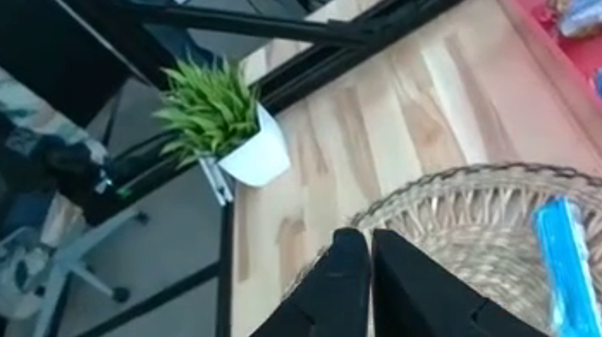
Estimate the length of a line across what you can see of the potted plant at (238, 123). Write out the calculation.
Real span: about 13.6 cm
Edges: (164, 100), (282, 137)
Span in pixels = sqrt((282 - 164)^2 + (137 - 100)^2) = 124 px
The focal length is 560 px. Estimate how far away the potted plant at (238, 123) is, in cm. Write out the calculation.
Distance from the camera = focal length * real span / span in pixels = 560 * 13.6 / 124 = 61.4 cm
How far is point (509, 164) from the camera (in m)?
0.473
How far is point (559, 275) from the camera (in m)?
0.368
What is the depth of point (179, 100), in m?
0.590
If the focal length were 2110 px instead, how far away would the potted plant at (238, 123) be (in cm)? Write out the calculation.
Distance from the camera = focal length * real span / span in pixels = 2110 * 13.6 / 124 = 231.4 cm
